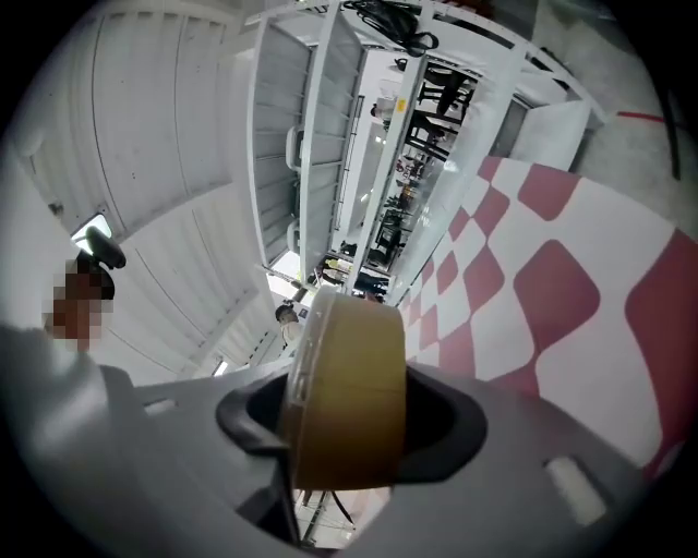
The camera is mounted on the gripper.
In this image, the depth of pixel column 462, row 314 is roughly 0.211 m.
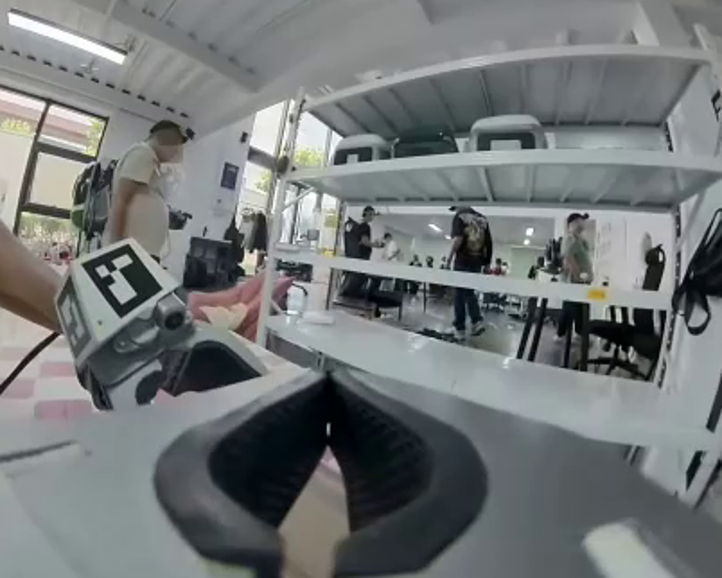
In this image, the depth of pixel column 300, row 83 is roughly 2.156 m.
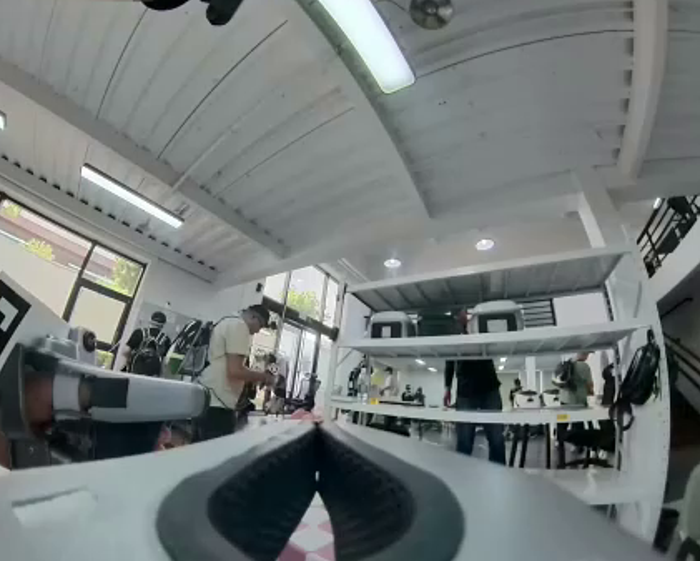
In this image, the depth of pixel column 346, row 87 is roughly 1.413 m.
